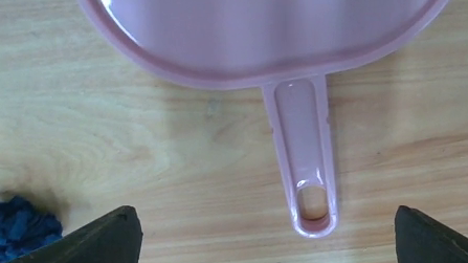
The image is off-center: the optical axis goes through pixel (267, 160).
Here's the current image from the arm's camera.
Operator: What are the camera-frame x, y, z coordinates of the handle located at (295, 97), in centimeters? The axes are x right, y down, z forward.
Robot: (1.0, -2.3, 16.6)
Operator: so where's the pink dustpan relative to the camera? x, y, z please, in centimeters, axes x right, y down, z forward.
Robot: (-0.1, -5.1, 14.4)
